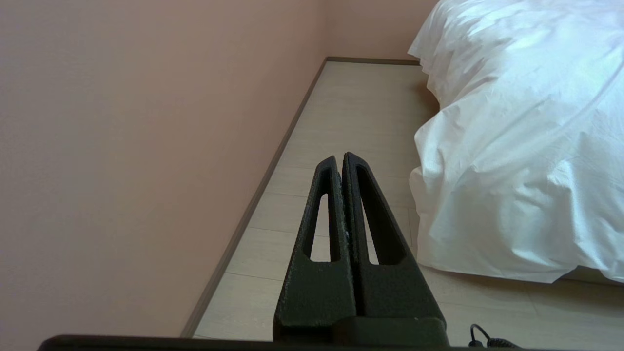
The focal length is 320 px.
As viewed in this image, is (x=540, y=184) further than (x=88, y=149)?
Yes

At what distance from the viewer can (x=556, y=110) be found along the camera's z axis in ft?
2.023

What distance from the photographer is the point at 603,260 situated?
0.622 m

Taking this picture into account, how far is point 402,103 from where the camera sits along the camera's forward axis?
2.140 m

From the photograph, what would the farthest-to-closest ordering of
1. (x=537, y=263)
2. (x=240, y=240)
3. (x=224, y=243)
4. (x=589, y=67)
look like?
1. (x=240, y=240)
2. (x=224, y=243)
3. (x=537, y=263)
4. (x=589, y=67)

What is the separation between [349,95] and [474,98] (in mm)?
1663

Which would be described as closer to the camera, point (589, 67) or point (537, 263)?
point (589, 67)

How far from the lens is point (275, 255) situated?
1.000 meters

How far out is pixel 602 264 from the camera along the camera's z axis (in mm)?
622

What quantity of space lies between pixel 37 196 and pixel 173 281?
379 millimetres

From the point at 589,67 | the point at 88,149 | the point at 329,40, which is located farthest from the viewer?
the point at 329,40

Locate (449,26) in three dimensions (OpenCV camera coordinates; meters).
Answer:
(0.551, -0.615, 1.272)

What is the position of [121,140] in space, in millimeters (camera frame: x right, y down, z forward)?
(-309, -62, 504)

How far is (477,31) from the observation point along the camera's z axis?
980 millimetres

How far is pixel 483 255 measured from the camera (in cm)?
76.8

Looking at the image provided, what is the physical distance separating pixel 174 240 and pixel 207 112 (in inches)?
12.47

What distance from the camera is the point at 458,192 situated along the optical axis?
71.6cm

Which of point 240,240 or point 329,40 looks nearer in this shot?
point 240,240

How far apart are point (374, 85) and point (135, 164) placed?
2.188m

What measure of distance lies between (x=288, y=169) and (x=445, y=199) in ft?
2.725

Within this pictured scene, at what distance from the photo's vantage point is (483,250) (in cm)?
75.7

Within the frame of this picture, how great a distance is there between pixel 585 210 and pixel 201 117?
85.0 cm

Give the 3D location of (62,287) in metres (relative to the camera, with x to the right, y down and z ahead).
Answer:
(-0.338, 0.147, 0.419)
